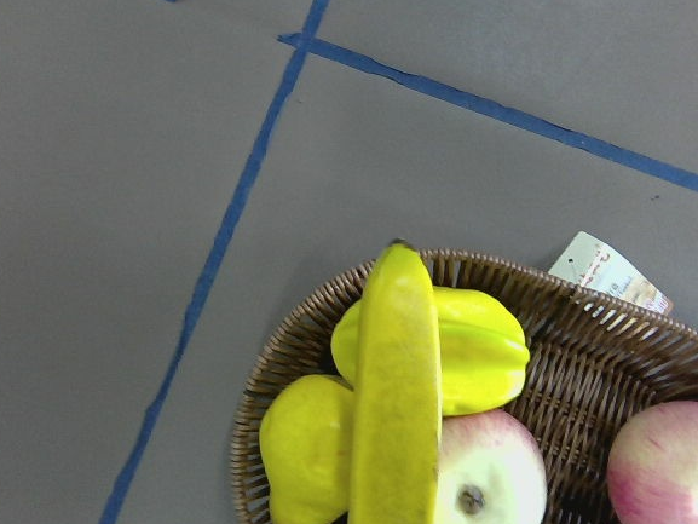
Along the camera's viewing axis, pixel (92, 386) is 35.9 centimetres out.
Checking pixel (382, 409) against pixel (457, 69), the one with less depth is pixel (382, 409).
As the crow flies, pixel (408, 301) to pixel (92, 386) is 23.0 centimetres.
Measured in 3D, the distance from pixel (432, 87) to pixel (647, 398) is 23.2 centimetres.
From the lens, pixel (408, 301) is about 24.6 centimetres away.
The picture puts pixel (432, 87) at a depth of 35.6 centimetres.
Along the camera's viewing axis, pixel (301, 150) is 35.9 centimetres out.
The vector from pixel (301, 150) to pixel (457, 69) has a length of 11.2 centimetres.
